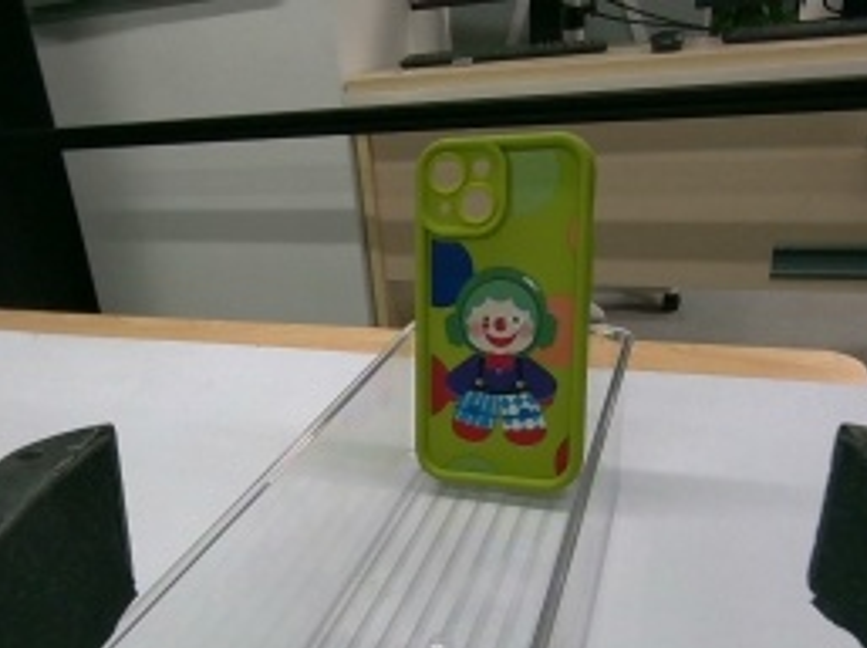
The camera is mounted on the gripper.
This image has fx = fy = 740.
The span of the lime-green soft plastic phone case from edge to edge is 7.5 cm.
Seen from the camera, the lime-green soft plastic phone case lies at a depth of 30.3 cm.
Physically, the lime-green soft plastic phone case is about 14.8 cm in length.
